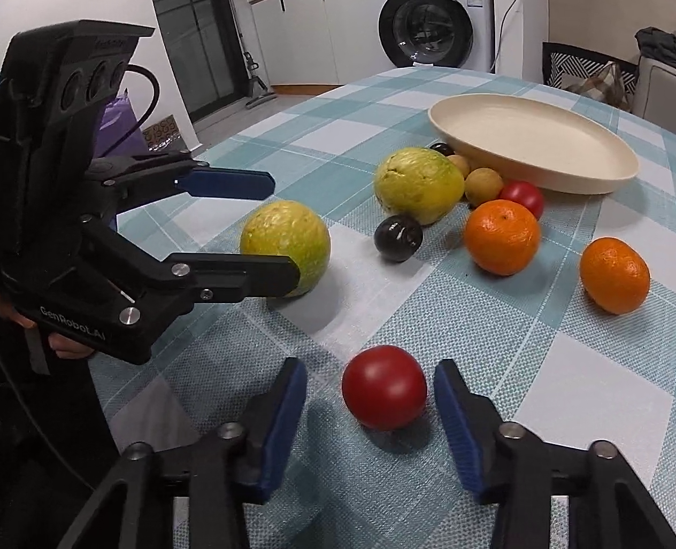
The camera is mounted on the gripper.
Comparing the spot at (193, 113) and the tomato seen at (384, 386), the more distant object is the spot at (193, 113).
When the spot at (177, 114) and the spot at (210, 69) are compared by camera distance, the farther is the spot at (210, 69).
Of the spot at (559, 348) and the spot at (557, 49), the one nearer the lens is the spot at (559, 348).
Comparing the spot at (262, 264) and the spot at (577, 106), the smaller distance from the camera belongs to the spot at (262, 264).
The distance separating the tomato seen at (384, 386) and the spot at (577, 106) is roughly 52.1 centimeters.
